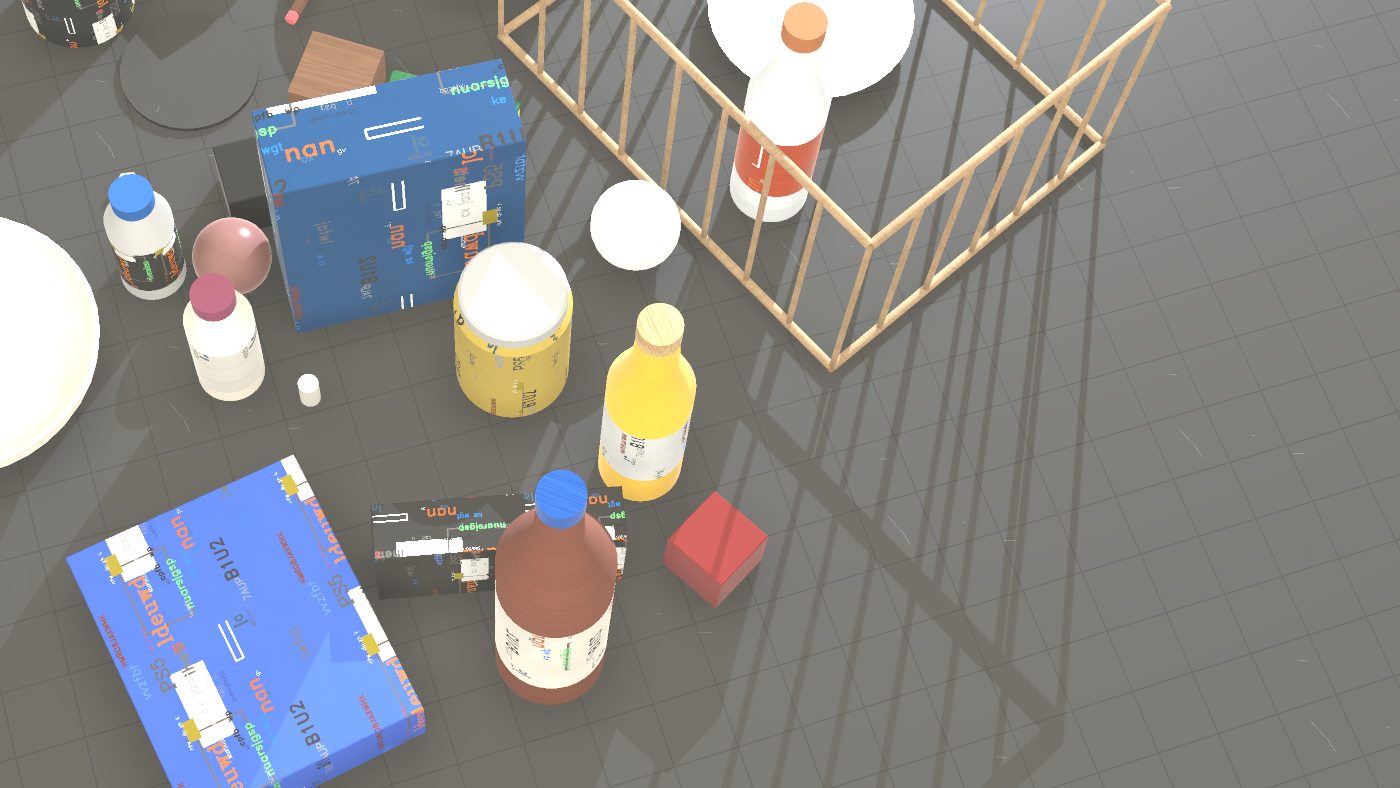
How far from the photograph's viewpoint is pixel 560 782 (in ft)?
5.12

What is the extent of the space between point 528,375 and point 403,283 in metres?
0.13

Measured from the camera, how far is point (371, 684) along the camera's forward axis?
1.52 meters

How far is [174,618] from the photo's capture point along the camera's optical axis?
1.53m

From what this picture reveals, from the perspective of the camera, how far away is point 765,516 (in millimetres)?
1651

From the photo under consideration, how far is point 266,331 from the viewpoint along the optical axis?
1678 mm

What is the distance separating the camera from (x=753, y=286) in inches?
67.53

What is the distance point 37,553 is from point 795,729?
538mm

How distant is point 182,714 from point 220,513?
14.1cm

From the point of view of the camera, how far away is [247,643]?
1523mm

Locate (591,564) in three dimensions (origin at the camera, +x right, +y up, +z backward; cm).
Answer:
(-6.6, -10.3, -139.5)

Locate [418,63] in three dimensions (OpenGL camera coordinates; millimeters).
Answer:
(-217, 255, -1779)

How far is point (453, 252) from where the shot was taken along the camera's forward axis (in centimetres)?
163.5

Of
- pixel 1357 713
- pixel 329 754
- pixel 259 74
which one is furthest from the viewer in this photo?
pixel 259 74

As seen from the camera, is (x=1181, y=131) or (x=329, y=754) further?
(x=1181, y=131)

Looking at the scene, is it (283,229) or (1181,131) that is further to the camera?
(1181,131)

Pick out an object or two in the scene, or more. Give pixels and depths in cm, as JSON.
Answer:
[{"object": "bottle", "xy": [784, 116], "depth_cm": 161.4}, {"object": "jar", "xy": [512, 329], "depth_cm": 155.1}]

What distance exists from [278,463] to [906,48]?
0.59 metres
